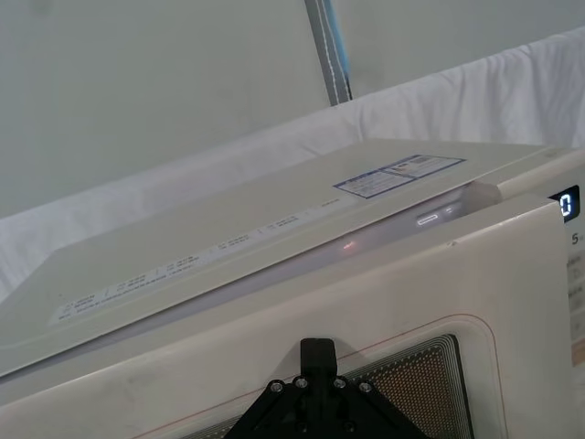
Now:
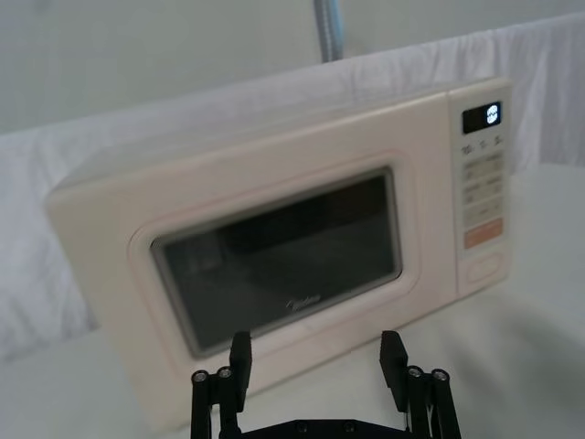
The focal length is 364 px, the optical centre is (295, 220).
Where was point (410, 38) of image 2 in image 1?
[428, 59]
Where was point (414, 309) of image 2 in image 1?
out of view
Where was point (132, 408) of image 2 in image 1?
out of view
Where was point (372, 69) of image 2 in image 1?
[385, 108]
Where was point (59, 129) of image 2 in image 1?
[16, 223]
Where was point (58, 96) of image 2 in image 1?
[37, 167]
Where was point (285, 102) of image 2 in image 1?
[282, 161]
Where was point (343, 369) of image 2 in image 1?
out of view
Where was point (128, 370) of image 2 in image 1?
out of view
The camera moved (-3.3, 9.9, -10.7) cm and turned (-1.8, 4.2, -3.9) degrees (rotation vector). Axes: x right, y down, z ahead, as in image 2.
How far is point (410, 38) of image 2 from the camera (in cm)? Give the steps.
In image 1: (428, 59)
Lens distortion: small
Corrected for the turn = (428, 59) rotated by (1.8, -4.2, 3.9) degrees = (411, 58)
Parallax in y = 58 - 38 = 20 px
Pixels from centre = 58 - 220 = -162 px
Depth = (focal length * move down - pixels from centre * move ahead) / parallax = (364 * 9.9 - (-162) * (-10.7)) / 20 = (3603.6 - 1733.4) / 20 = 1870.2 / 20 = 93.5 cm
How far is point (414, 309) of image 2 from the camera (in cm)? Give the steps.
In image 1: out of view, so can't triangulate
Estimated depth ~ 40.1 cm
